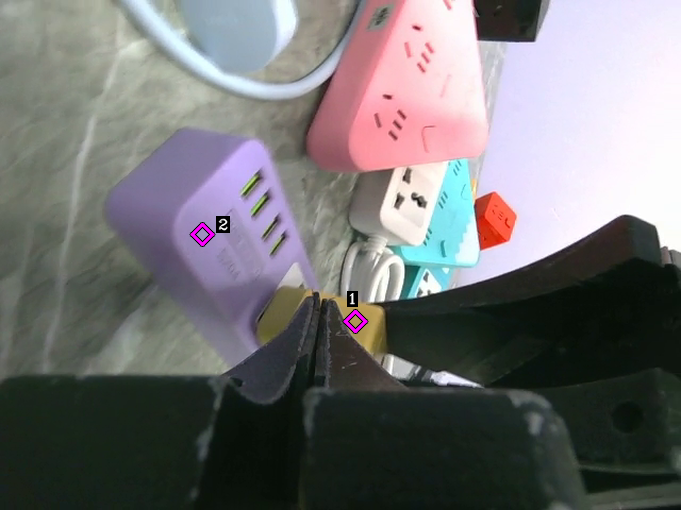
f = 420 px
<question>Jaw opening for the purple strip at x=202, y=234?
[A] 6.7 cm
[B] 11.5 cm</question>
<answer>[A]</answer>
